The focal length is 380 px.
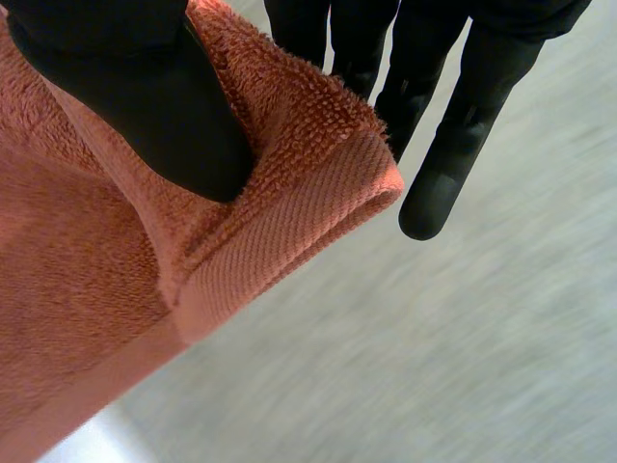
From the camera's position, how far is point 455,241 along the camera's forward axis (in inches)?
21.99

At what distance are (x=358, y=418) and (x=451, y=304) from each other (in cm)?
23.3

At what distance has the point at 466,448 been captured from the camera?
1.925 feet

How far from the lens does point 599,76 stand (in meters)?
0.52

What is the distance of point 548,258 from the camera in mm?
548

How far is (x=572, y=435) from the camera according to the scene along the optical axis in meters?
0.57

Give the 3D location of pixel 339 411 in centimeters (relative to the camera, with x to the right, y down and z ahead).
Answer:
(5.5, 29.1, 60.2)

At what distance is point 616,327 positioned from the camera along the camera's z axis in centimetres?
54.6

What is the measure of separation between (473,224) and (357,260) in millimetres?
178

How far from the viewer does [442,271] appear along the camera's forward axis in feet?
1.85

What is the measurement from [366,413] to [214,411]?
0.25 m

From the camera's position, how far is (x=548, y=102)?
0.53 metres

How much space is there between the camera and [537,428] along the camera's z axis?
22.54 inches

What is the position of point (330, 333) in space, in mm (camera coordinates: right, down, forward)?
(39, 163, 591)

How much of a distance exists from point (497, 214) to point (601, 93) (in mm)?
213

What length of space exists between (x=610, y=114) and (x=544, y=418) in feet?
1.49

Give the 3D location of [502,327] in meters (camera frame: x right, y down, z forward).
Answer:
(0.295, 0.148, 0.564)

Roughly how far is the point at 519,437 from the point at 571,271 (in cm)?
26.6
